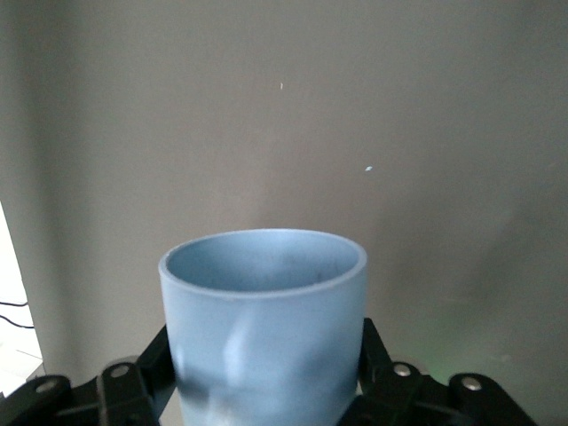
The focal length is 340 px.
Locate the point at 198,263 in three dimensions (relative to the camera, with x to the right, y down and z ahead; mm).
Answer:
(-44, 24, 171)

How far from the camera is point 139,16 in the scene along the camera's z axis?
44.7cm

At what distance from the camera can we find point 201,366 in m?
0.118

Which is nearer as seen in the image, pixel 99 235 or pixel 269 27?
pixel 269 27

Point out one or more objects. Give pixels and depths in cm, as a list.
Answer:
- cup [264,329]: 11.4 cm

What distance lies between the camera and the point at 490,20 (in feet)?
1.217

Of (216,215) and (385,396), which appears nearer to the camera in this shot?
(385,396)

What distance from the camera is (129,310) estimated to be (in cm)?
75.4

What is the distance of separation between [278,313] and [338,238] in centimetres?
7.3

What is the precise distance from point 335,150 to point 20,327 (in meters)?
0.921

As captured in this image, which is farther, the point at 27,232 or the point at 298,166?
the point at 27,232

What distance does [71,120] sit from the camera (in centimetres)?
54.8

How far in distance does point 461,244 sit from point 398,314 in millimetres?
171

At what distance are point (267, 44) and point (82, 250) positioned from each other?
547mm

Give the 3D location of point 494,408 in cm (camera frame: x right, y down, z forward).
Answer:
(5.8, 5.4, 9.4)

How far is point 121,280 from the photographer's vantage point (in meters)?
0.710

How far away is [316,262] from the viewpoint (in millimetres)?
182

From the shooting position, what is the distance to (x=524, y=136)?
1.370 feet
